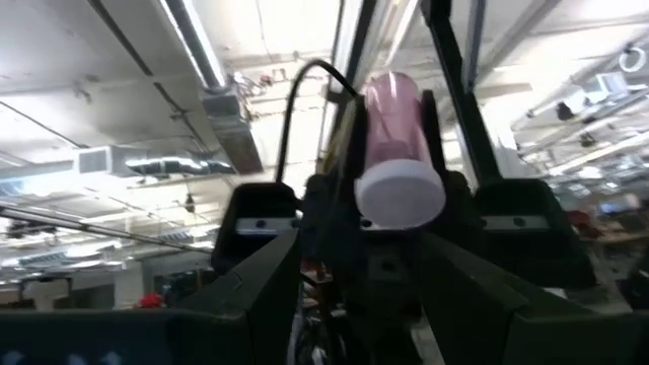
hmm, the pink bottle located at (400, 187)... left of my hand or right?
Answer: Right!
